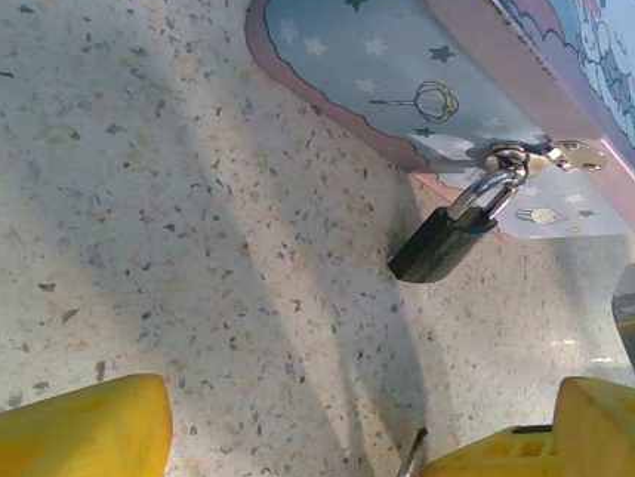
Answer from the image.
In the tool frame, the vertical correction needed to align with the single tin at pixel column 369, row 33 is 0.04 meters up.
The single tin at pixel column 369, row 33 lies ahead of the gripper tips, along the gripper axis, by 0.08 meters.
